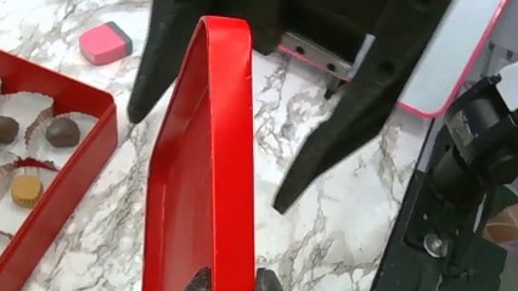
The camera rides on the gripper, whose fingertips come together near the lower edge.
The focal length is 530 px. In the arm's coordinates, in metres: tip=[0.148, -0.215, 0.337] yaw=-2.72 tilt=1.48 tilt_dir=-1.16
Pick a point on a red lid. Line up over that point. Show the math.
Red lid: at (217, 191)
Where the gripper would land: (237, 279)
Offset right in the image ≈ -0.010 m
Offset up in the image ≈ 0.008 m
Image right, in the arm's axes = (cos(yaw), sin(yaw)) = (cos(-2.72), sin(-2.72)) = (-0.912, -0.409)
Image up, in the arm's axes = (-sin(yaw), cos(yaw)) = (0.409, -0.912)
Move = offset right × image right + offset up × image up = -0.010 × (-0.912, -0.409) + 0.008 × (0.409, -0.912) = (0.012, -0.003) m
Goal = tip + move = (0.148, -0.215) + (0.012, -0.003) = (0.160, -0.218) m
Length of the move = √(0.012² + (-0.003)²) = 0.012 m
Lined up already (within 0.02 m)? 0.012 < 0.02, so yes
